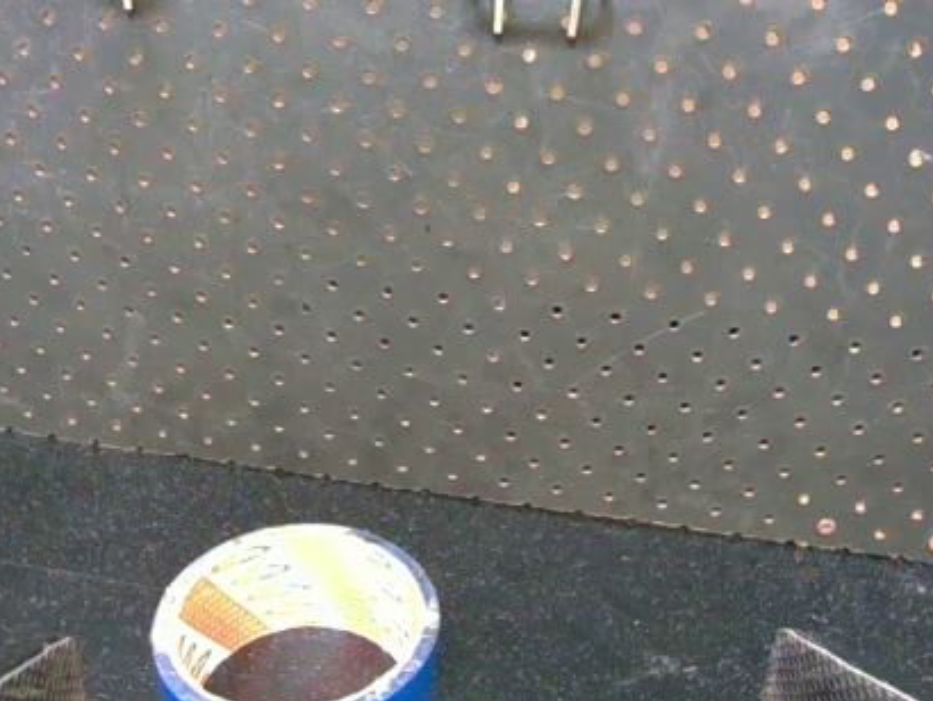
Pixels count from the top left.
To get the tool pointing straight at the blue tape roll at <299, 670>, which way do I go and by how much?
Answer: 50 mm to the left / 142 mm down.
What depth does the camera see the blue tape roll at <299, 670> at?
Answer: 279 mm.
